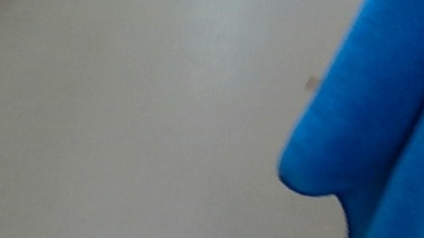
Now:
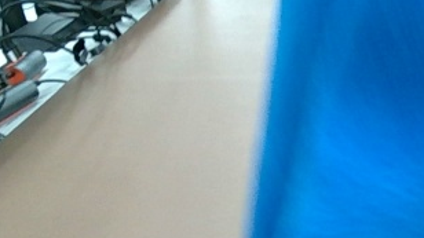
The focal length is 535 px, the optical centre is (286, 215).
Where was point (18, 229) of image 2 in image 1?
[2, 80]
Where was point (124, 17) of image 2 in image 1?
out of view
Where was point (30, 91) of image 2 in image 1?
out of view
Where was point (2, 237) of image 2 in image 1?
out of view
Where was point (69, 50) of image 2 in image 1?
out of view
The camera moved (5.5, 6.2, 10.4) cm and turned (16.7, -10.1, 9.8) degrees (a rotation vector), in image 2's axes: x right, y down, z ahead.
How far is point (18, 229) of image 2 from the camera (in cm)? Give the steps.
Same point in image 1: (2, 80)
Lens distortion: small
With the camera's turn undone = (2, 80) rotated by (-16.7, 10.1, -9.8) degrees = (113, 280)
Parallax in x = 113 - 18 = 95 px
Pixels from centre = 113 - 286 = -173 px
Depth = (focal length * move right - pixels from centre * move ahead) / parallax = (535 * 5.5 - (-173) * 10.4) / 95 = (2942.5 - (-1799.2)) / 95 = 4741.7 / 95 = 49.9 cm
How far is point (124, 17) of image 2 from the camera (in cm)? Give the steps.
Same point in image 1: out of view, so can't triangulate
Estimated depth ≈ 108.6 cm
